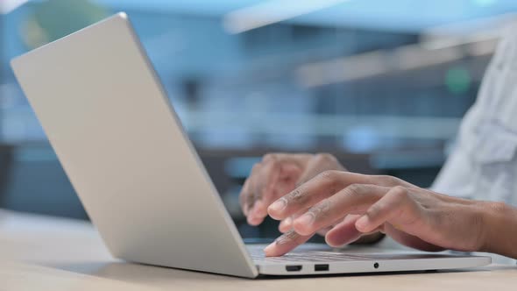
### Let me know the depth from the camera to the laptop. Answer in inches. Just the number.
32.6

